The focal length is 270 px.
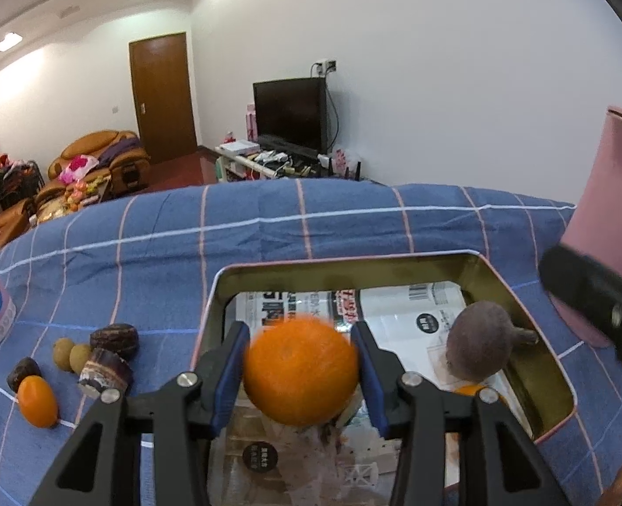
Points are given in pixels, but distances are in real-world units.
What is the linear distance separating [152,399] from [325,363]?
0.06m

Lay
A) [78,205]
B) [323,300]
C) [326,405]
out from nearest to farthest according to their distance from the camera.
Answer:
[326,405] → [323,300] → [78,205]

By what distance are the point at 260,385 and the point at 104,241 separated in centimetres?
23.9

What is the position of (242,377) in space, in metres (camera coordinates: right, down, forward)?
(-0.025, 0.046, 0.090)

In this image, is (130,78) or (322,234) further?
(130,78)

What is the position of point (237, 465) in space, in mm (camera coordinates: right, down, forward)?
(-38, 113, 106)

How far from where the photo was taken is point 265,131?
1805 mm

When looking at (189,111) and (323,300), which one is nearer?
(323,300)

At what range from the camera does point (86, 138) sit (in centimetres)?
239.8

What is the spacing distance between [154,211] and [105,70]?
4.29m

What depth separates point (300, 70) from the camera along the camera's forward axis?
4.906 ft

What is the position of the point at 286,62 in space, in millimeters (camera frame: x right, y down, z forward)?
(-155, -1365, 1560)

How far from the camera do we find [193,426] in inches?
2.31

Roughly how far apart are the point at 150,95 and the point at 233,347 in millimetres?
4376

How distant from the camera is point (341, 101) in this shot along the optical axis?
1.34 metres

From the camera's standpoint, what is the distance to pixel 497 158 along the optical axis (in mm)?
797

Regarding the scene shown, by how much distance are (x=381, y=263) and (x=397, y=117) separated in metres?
1.18

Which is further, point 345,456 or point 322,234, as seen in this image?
point 322,234

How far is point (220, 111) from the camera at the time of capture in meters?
2.78

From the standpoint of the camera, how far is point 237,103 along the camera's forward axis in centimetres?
237.3

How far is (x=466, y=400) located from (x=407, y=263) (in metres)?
0.13

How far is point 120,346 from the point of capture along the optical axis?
141 mm

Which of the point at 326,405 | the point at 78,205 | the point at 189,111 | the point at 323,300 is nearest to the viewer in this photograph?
the point at 326,405
